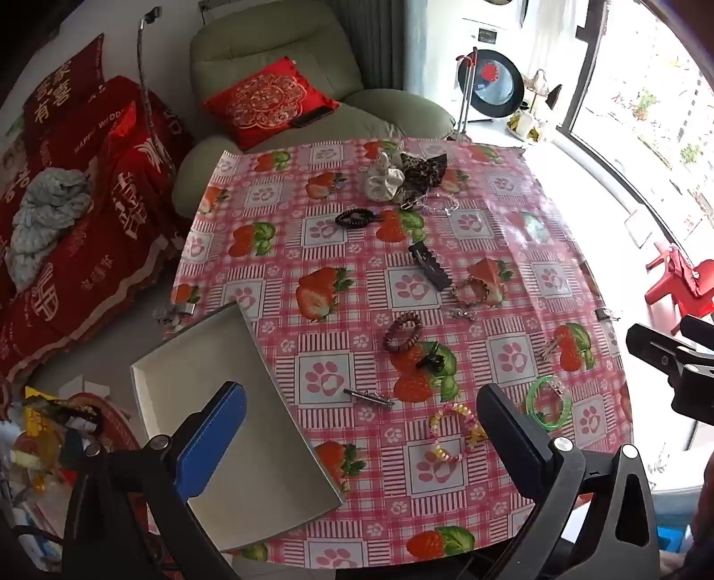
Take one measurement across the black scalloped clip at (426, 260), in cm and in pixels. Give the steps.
Real size: about 8.1 cm
Edges: (414, 243), (445, 288)
Size in pixels = sqrt((445 - 414)^2 + (288 - 243)^2) = 55 px
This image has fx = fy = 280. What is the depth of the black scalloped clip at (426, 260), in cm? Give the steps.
Depth = focal length * real size / size in pixels = 280 * 8.1 / 55 = 41.2 cm
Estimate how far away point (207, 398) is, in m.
0.32
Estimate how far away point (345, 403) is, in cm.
31.9
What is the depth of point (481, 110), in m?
1.35
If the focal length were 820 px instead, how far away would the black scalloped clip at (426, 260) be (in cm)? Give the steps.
Depth = focal length * real size / size in pixels = 820 * 8.1 / 55 = 120.8 cm
